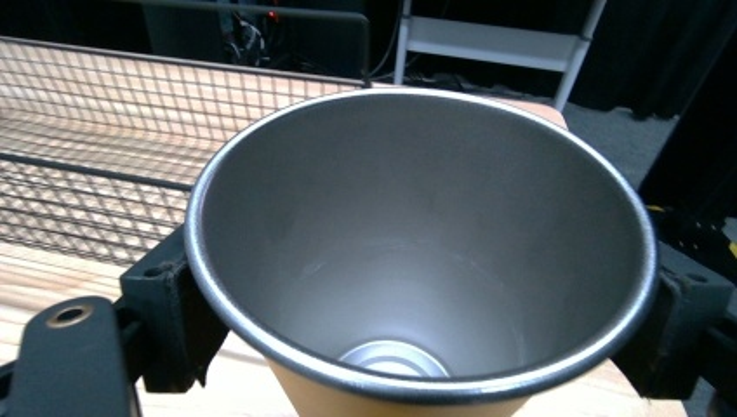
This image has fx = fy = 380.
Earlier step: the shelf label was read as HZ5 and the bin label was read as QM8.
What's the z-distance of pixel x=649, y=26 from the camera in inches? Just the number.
63.2

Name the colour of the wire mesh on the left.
The wire mesh is dark, close to black.

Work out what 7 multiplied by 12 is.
7 multiplied by 12 is 84.

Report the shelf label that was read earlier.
HZ5

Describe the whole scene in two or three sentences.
A gripper with dark jaws holds a metal cup over a light wooden surface, with the open top facing the camera. A dark wire mesh basket or rack is on the left. Behind are cables, a pale metal frame and dark curtain-like material.

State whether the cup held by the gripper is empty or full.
It looks empty.

